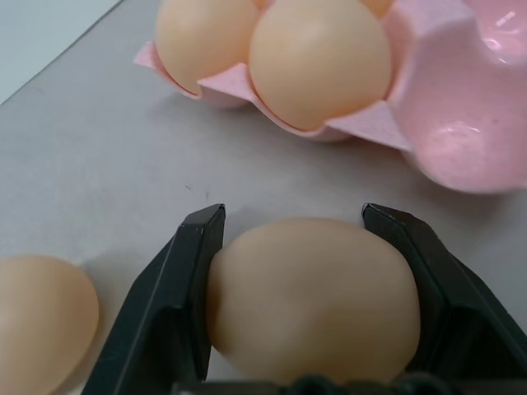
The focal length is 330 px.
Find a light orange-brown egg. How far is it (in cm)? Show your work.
Position in the image: (311, 295)
Opposite edges: (207, 302), (417, 299)
Size in the image = √((417 − 207)² + (302 − 299)²) = 210 px
True size ≈ 4.4 cm
Depth = focal length × true size / size in the image = 330 × 4.4 / 210 = 6.9 cm
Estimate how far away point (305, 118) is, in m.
0.087
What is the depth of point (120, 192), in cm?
12.3
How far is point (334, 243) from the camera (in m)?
0.073
